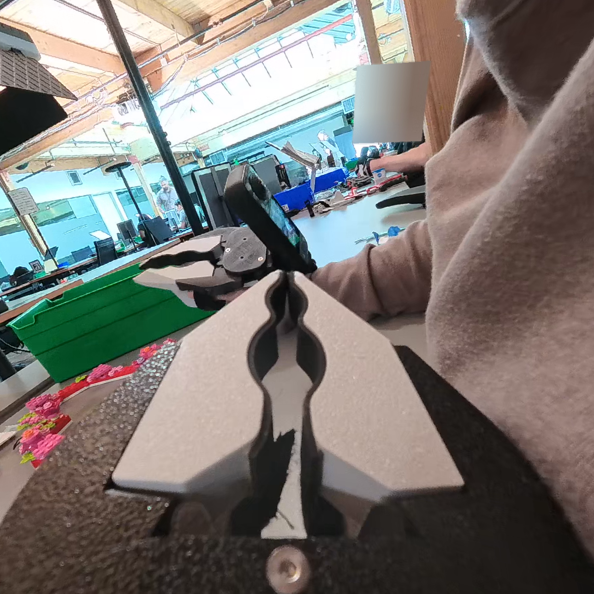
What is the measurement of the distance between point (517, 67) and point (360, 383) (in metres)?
0.10

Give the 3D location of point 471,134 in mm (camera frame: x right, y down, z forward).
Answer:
(85, -79, 190)

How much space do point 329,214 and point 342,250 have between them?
625 millimetres

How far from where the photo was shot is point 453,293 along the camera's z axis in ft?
0.32

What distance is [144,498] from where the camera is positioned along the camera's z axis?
0.06m

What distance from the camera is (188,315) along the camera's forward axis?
0.56 m

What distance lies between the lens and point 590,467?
6.3 centimetres

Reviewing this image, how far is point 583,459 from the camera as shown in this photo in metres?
0.07

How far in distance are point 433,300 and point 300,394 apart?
0.650ft

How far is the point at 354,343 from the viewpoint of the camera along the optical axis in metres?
0.10

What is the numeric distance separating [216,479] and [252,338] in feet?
0.13

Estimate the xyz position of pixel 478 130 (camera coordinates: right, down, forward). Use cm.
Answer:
(8.7, -8.0, 18.7)

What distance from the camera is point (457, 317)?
3.85 inches

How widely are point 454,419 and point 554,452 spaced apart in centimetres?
1.7

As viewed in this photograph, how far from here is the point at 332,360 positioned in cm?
9.1

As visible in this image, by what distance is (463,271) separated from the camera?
0.09 m

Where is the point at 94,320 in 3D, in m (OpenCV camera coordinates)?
(-0.282, 0.035, 0.506)
